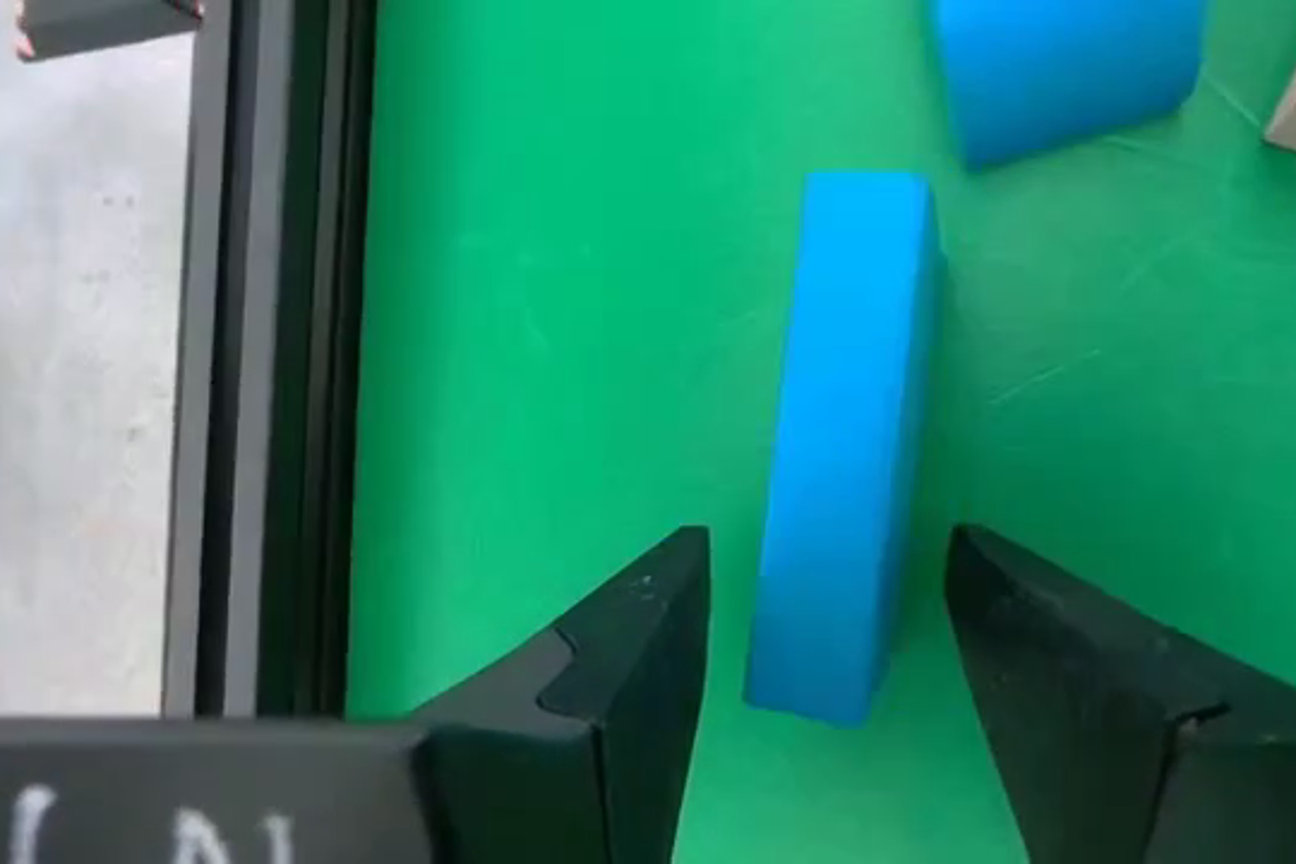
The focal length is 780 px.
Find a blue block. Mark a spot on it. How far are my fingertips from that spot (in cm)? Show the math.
Where the fingertips would meet: at (834, 573), depth ≈ 11.0 cm
Blue block: at (807, 574), depth ≈ 8.9 cm
Forward = object depth − fingertip depth = 8.9 − 11.0 = -2.1 cm
Right of the fingertips ≈ -0.5 cm
Down from the fingertips ≈ -0.3 cm
Distance = √(forward² + right² + down²) = √((-2.1)² + (-0.5)² + (-0.3)²) = 2.2 cm
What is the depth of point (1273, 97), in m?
0.101
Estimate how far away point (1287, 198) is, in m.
0.100
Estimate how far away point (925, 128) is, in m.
0.113
